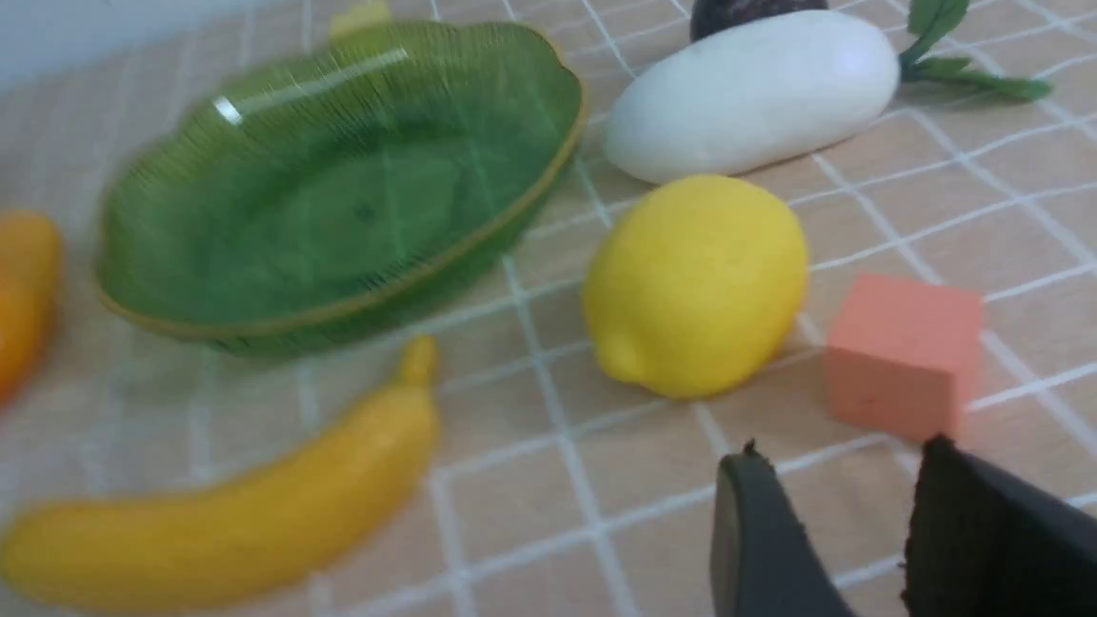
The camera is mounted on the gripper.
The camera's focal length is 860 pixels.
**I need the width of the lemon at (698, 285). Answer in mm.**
I'd say 66 mm.

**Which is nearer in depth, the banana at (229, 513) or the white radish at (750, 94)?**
The banana, it seems.

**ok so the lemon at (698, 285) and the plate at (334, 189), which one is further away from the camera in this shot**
Farther: the plate

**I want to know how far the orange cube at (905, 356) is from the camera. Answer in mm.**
Estimated at 241 mm.

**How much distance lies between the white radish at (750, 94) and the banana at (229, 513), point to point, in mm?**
roughly 254 mm

